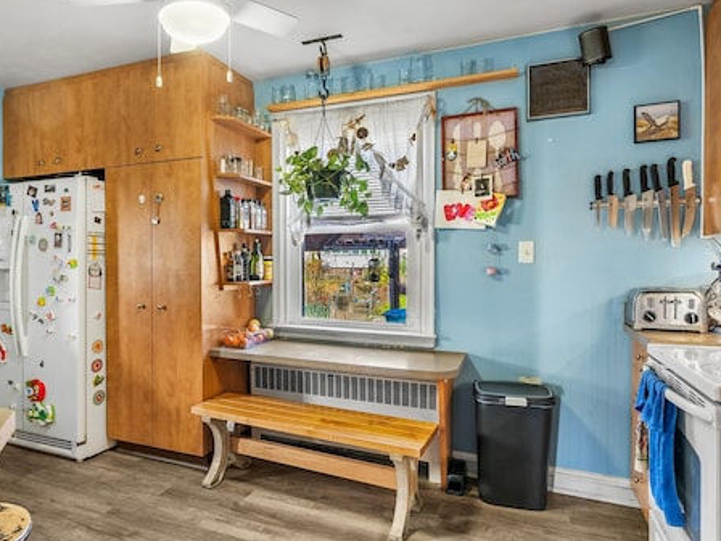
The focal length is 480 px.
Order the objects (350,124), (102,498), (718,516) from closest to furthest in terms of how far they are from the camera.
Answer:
(718,516) → (102,498) → (350,124)

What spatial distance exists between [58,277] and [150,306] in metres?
0.64

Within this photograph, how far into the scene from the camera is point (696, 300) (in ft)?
7.91

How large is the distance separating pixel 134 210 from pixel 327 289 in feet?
4.54

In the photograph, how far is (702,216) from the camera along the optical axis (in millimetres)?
2623

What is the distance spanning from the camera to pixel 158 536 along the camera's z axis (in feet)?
7.35

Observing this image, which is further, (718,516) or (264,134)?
(264,134)

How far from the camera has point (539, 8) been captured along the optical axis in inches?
99.5

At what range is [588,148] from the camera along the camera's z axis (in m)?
2.79

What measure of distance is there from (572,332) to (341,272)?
1.39 metres

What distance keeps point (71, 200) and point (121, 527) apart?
6.37 ft

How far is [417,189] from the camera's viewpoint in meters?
3.08

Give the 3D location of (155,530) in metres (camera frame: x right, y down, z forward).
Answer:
(-0.99, 1.25, 2.29)

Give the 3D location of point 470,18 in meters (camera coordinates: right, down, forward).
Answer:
(0.57, -1.34, 2.60)

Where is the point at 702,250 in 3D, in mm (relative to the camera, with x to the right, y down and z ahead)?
(1693, -111, 2659)

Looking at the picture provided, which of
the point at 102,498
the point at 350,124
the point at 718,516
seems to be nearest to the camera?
the point at 718,516

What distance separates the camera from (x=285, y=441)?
3.27 metres

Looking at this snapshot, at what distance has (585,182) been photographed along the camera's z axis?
2.81m

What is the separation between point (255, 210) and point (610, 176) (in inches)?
81.3

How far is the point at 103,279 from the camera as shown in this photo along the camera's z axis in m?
3.09

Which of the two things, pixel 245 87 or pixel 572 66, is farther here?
pixel 245 87

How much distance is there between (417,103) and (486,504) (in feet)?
7.55

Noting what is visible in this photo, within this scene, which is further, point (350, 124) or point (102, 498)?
point (350, 124)
